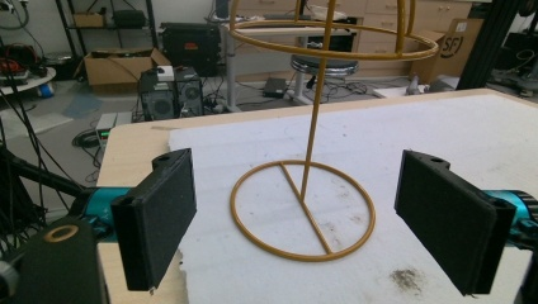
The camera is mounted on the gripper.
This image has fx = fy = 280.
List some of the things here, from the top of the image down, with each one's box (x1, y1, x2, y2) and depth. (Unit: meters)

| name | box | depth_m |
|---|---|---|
| cardboard box | [72, 13, 105, 28] | 2.466 |
| cardboard box | [410, 19, 482, 84] | 2.677 |
| cardboard box | [84, 48, 170, 94] | 2.230 |
| white foam sheet | [170, 95, 538, 304] | 0.472 |
| white foam sheet | [0, 109, 72, 139] | 1.776 |

